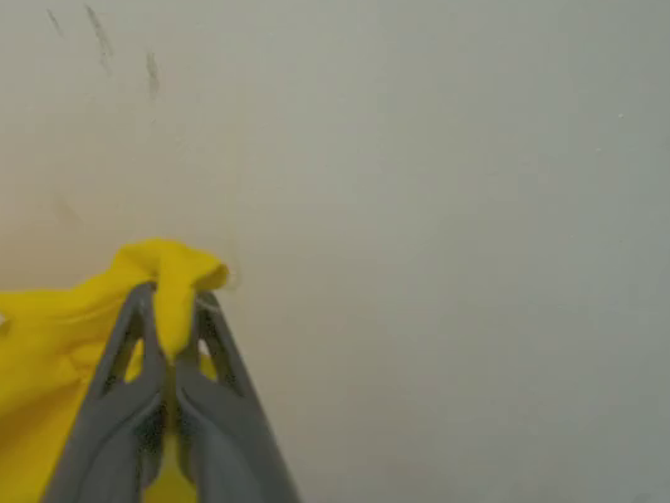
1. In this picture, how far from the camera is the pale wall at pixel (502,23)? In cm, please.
18.4
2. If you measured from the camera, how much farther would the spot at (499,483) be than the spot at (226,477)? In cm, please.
25.3
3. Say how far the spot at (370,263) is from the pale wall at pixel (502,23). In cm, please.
9.3
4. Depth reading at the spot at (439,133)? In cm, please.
20.6
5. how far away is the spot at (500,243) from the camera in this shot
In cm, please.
23.3
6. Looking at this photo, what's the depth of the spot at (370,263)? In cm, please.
23.8
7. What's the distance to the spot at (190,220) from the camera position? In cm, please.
22.6
